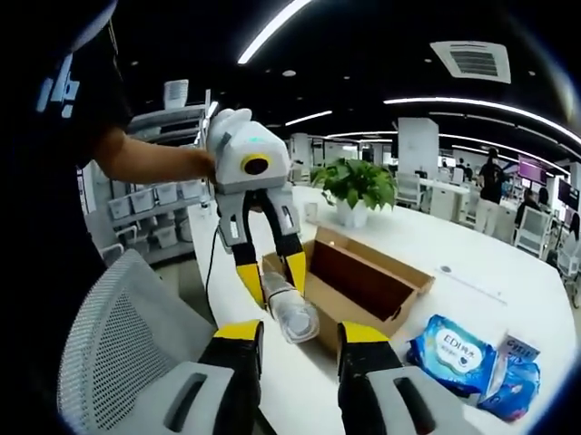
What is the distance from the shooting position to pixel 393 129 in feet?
15.446

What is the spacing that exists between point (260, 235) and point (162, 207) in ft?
5.690

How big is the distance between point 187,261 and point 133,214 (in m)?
0.911

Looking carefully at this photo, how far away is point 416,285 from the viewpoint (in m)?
0.409

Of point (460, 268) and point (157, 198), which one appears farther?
point (157, 198)

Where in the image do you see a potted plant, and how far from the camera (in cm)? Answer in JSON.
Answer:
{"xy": [354, 186], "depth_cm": 70.6}

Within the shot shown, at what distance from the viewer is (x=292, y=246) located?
0.646 ft

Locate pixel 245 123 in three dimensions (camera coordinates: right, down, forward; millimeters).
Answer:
(-53, -108, 163)

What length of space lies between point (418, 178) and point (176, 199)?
142.43 inches

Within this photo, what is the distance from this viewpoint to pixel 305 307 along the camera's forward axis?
0.129 m

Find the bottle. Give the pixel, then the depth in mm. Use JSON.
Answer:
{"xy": [290, 315], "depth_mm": 124}

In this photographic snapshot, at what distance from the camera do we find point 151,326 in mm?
163

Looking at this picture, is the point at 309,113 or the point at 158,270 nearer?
the point at 158,270

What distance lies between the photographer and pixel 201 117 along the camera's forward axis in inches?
77.65

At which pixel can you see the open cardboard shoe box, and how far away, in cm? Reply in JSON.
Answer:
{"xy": [363, 280], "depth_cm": 38.1}

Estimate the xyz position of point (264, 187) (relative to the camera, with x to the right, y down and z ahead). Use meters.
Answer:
(-0.037, -0.049, 0.201)

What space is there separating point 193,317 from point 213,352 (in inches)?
11.02

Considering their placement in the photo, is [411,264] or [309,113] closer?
[411,264]

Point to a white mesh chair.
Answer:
[127, 340]

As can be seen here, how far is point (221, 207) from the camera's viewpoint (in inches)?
7.53

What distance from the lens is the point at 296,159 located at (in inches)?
232.36
